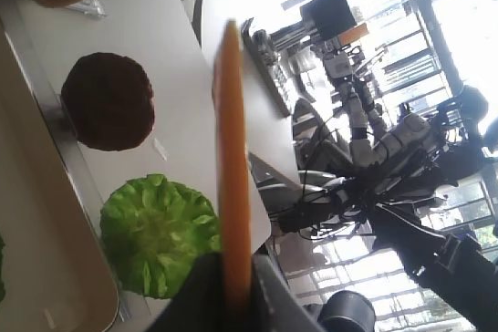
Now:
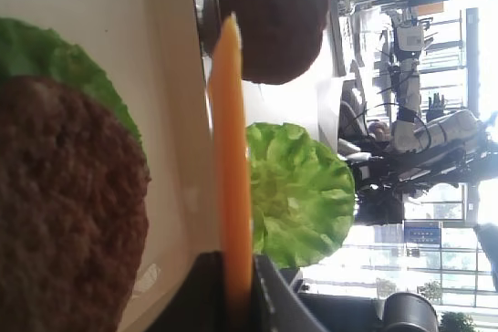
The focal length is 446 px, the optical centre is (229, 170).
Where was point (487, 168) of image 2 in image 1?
[455, 160]
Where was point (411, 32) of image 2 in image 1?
[337, 61]
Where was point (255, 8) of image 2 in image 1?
[96, 96]
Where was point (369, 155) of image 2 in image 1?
[343, 179]
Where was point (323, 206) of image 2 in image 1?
[197, 232]
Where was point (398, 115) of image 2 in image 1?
[352, 135]
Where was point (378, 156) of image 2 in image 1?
[351, 177]
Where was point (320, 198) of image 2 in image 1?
[193, 226]
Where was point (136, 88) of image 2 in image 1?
[0, 182]
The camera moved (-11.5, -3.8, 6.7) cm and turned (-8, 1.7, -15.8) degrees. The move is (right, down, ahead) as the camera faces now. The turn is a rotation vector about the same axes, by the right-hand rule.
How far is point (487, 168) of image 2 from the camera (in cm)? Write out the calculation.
In image 1: (455, 160)
Lens distortion: small
Without the rotation = (455, 160) rotated by (8, -1.7, 15.8) degrees = (442, 158)
Disparity in x = 442 - 487 = -45 px
Pixels from centre = 442 - 229 = 213 px
Depth = (focal length · move right - pixels from centre · move ahead) / disparity = (446 · (-11.5) - 213 · 6.7) / (-45) = (-5129 - 1427.1) / (-45) = -6556.1 / (-45) = 145.7 cm
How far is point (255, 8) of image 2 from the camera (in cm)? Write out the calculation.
In image 1: (96, 96)
Lens distortion: small
Without the rotation = (96, 96) rotated by (8, -1.7, 15.8) degrees = (111, -8)
Disparity in x = 111 - 255 = -144 px
Pixels from centre = 111 - 229 = -118 px
Depth = (focal length · move right - pixels from centre · move ahead) / disparity = (446 · (-11.5) - (-118) · 6.7) / (-144) = (-5129 - (-790.6)) / (-144) = -4338.4 / (-144) = 30.1 cm
